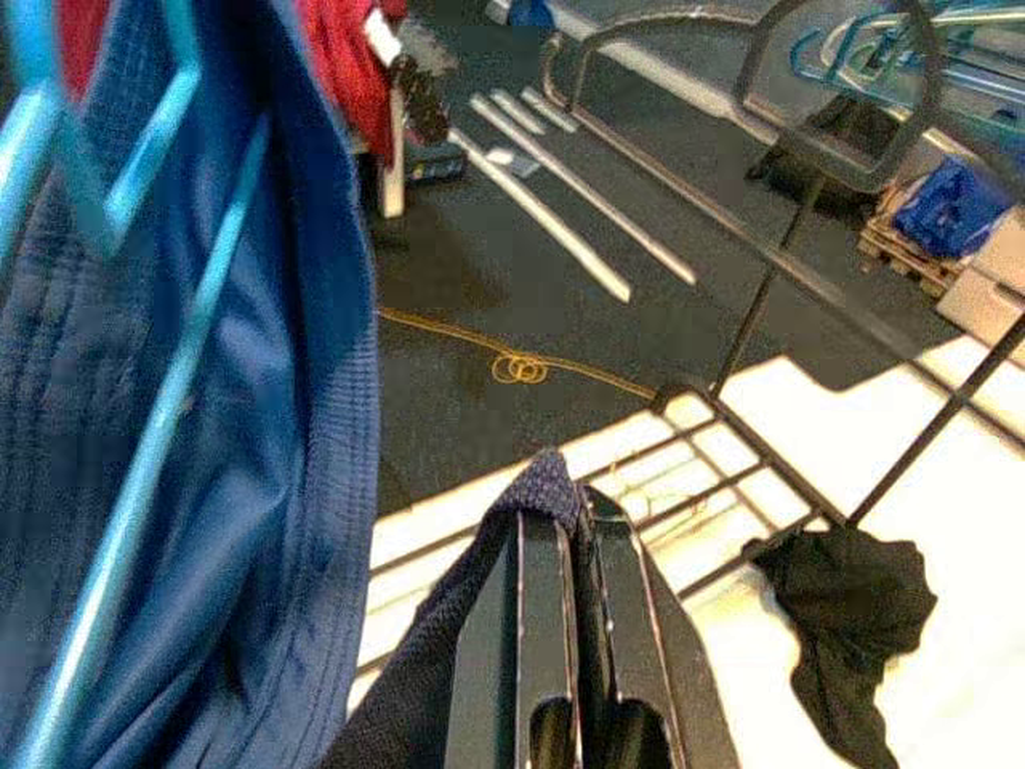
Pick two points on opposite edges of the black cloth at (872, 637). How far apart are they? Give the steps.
Actual size ~ 19.1 cm
Endpoints: (797, 664), (930, 617)
Size in the image = sqrt((930 - 797)**2 + (664 - 617)**2) = 141 px
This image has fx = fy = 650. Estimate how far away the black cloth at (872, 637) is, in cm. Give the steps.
Distance = focal length * actual size / size in the image = 650 * 19.1 / 141 = 88.0 cm
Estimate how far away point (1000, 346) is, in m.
0.75
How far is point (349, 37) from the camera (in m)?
1.11
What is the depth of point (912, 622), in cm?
90.1
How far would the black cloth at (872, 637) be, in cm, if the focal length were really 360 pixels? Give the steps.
Distance = focal length * actual size / size in the image = 360 * 19.1 / 141 = 48.8 cm
